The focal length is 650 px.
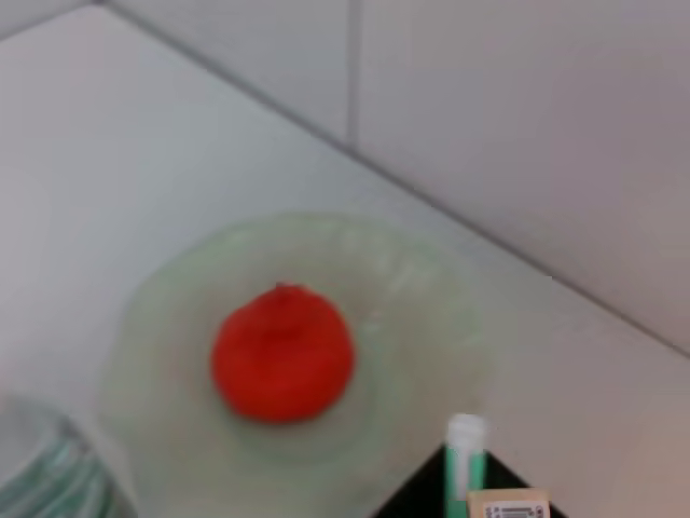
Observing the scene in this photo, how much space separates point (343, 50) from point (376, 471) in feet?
1.01

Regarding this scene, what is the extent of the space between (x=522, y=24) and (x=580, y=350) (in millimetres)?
208

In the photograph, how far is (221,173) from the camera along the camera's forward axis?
55.5 centimetres

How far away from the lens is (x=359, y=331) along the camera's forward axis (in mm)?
439

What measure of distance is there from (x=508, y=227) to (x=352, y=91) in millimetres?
165

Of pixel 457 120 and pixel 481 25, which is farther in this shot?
pixel 457 120

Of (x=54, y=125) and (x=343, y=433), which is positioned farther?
(x=54, y=125)

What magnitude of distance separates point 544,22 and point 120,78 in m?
0.44

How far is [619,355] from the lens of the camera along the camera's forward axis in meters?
0.43

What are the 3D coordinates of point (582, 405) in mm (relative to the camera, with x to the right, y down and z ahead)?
(142, 89, 404)

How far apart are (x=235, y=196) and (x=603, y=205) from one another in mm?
282

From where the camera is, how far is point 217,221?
1.693ft

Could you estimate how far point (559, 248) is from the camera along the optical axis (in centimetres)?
45.7

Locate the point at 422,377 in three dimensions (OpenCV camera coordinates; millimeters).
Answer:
(45, 75, 418)

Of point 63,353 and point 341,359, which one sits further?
point 63,353

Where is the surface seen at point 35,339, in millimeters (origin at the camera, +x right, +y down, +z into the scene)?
(-213, 53, 444)

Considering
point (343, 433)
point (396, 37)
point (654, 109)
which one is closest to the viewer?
point (654, 109)

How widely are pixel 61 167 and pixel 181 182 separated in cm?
10.6

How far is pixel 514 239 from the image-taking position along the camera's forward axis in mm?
483

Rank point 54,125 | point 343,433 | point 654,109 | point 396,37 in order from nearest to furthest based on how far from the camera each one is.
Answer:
point 654,109, point 343,433, point 396,37, point 54,125

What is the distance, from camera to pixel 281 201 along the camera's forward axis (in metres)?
0.53

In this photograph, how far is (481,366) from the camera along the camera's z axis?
0.42m

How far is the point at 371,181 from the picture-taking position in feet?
1.78
